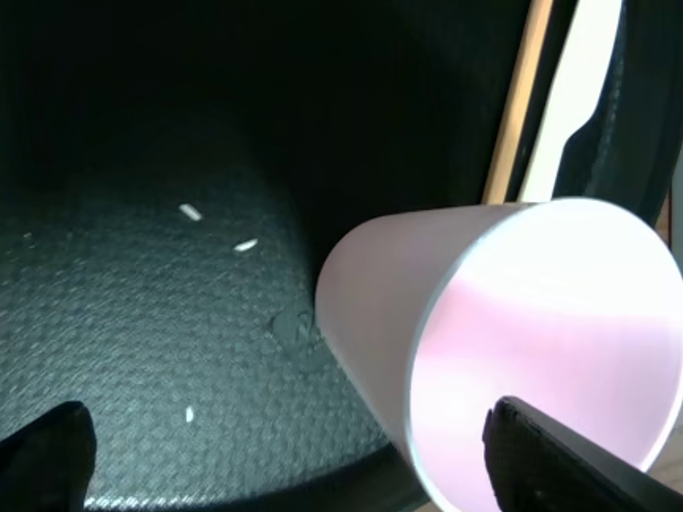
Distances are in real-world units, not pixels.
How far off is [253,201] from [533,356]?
0.097m

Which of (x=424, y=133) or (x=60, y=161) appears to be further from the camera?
(x=424, y=133)

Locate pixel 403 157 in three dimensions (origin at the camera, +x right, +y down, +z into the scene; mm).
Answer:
(22, -35, 186)

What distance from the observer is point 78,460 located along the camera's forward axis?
0.085 metres

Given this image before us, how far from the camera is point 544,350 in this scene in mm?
153

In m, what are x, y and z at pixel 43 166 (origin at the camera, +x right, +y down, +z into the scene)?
(-0.086, -0.026, 0.140)

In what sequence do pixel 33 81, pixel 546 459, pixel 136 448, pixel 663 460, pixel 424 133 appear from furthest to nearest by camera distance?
1. pixel 663 460
2. pixel 424 133
3. pixel 136 448
4. pixel 33 81
5. pixel 546 459

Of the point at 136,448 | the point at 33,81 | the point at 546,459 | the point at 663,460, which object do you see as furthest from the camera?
the point at 663,460

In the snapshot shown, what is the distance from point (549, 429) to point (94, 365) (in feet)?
0.429

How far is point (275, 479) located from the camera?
185 millimetres

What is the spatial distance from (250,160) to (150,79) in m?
0.039

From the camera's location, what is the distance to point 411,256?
12.0cm

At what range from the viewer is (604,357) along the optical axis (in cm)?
13.8

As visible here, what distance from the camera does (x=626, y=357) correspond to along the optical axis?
5.30 inches

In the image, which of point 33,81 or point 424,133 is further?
point 424,133

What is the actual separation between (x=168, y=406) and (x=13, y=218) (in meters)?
0.076

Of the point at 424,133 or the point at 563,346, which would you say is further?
the point at 424,133

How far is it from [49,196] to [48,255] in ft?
0.057

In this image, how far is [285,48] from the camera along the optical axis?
16.3 cm

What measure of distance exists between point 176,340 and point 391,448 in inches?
3.71

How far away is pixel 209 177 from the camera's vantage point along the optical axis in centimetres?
16.0

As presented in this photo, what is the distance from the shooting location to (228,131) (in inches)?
6.30

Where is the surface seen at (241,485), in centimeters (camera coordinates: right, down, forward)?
(-3.6, 8.1, 18.0)
